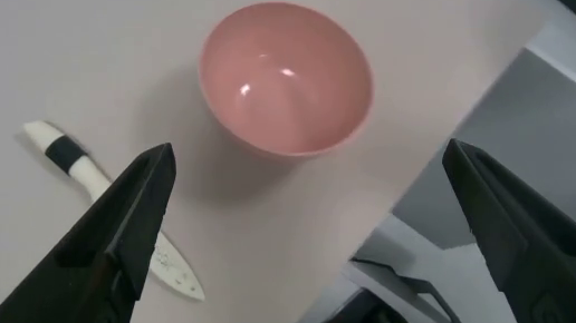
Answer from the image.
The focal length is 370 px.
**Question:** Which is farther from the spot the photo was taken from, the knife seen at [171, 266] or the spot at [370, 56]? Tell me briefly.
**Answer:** Farther: the spot at [370, 56]

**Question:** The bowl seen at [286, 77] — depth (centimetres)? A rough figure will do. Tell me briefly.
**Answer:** Estimated at 37 cm.

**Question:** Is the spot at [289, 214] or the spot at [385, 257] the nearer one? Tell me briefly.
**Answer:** I'd say the spot at [289, 214].

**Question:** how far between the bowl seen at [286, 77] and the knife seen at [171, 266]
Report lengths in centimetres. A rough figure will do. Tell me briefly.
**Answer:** About 21 cm apart.

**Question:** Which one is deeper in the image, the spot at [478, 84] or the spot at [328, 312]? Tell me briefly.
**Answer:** It's the spot at [328, 312].

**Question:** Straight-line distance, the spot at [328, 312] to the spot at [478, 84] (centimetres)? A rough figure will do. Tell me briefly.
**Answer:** Approximately 69 cm.

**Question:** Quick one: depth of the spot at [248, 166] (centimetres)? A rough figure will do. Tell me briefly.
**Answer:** 34 cm.

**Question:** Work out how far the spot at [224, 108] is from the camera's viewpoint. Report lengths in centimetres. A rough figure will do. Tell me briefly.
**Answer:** Looks like 34 cm.

